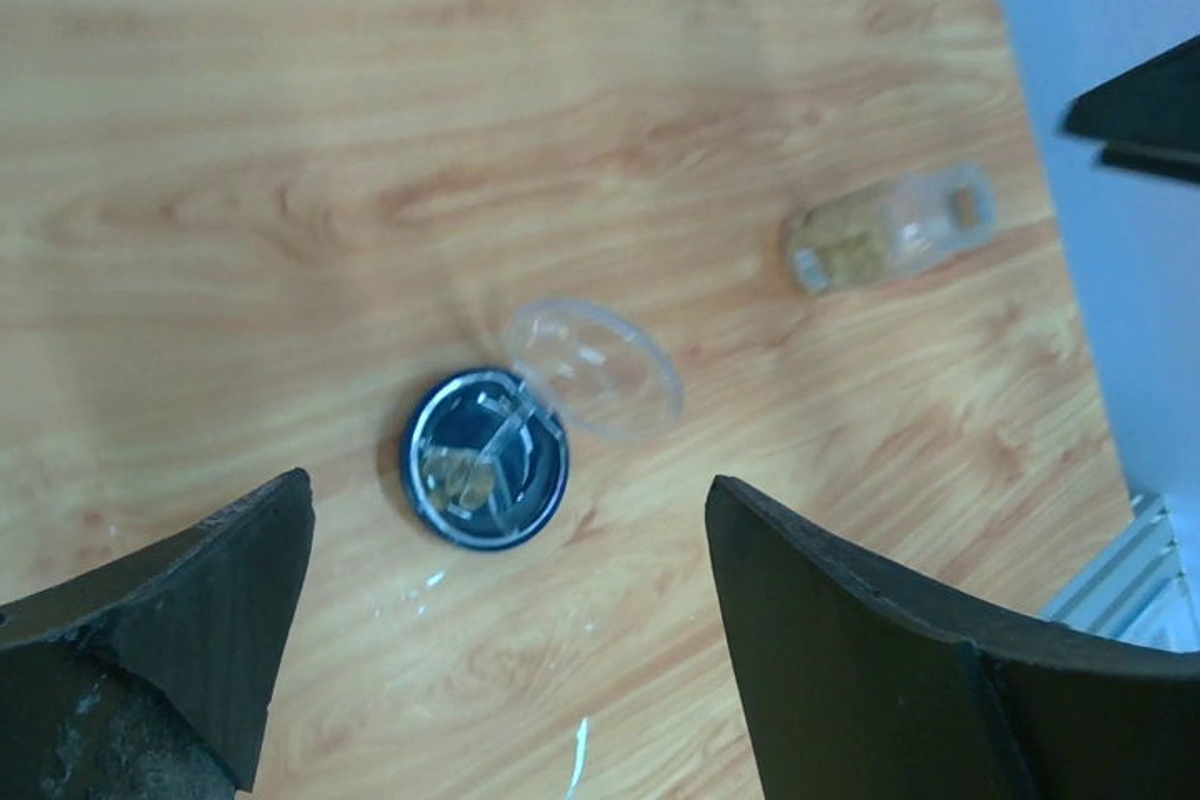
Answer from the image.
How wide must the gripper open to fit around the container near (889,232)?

Approx. 4.9 centimetres

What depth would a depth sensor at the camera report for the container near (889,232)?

Approx. 36.0 centimetres

